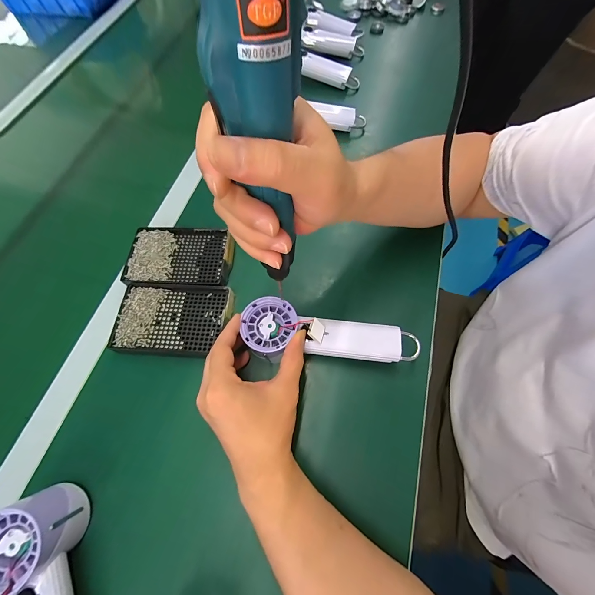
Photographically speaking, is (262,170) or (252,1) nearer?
(252,1)

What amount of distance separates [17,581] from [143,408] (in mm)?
155

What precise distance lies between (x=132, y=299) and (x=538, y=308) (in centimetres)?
48.0

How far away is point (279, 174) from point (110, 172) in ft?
1.620

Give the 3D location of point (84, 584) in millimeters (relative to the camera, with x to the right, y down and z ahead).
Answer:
(-200, 269, 260)

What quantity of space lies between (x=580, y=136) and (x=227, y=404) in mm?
360

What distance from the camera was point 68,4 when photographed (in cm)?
71.6

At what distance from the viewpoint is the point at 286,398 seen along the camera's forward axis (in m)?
0.251

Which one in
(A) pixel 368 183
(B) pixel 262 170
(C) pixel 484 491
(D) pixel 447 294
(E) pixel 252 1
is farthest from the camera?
(D) pixel 447 294

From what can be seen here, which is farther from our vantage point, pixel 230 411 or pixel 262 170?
pixel 230 411

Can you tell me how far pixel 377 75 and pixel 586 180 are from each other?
1.659ft

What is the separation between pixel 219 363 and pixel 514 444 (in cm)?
33.3

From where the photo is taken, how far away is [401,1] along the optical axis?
656 millimetres

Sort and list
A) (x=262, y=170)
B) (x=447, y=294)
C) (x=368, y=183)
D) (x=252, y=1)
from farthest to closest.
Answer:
(x=447, y=294) > (x=368, y=183) > (x=262, y=170) > (x=252, y=1)

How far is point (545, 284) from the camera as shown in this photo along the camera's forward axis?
11.47 inches

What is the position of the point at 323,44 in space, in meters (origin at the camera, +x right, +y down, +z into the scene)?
(0.053, -0.523, 0.573)

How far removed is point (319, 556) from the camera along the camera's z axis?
8.25 inches

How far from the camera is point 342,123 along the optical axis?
1.610 feet

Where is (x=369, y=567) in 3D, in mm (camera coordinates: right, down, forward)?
(57, 213, 219)

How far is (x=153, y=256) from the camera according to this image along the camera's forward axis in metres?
0.384

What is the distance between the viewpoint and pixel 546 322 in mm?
292

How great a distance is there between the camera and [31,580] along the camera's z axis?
0.750 ft

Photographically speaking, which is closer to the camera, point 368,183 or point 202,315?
point 368,183
